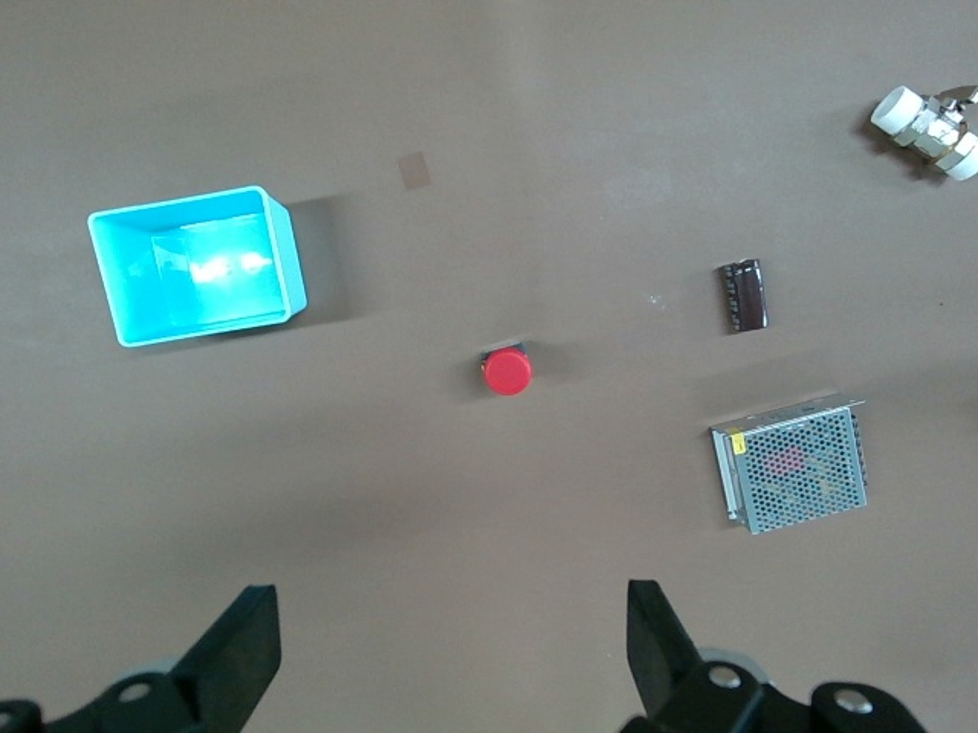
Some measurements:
To be in line with the red button at 508,370, the fingertips should slide 0.8 inches right.
From the wrist cam's viewpoint, getting the tool on the red button at 508,370 means going up.
